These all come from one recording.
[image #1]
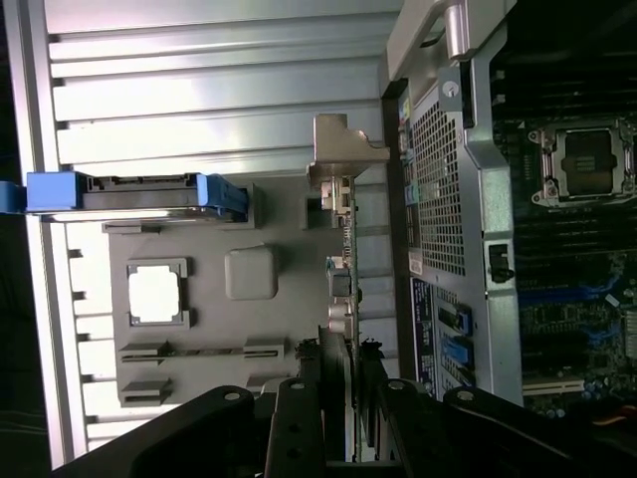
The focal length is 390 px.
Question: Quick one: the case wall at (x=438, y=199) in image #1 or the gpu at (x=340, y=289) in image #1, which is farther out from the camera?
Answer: case wall

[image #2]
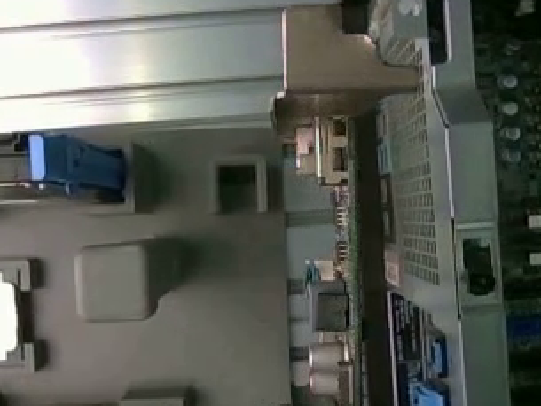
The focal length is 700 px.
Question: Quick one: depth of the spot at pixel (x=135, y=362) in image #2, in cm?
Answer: 40.3

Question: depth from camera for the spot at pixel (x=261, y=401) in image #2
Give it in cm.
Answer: 40.3

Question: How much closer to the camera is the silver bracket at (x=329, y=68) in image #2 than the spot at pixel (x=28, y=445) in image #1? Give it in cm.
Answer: 111.8

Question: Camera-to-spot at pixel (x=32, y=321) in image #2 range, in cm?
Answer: 40.4

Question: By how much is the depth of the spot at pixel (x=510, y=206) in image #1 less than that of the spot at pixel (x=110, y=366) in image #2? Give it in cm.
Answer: 20.3

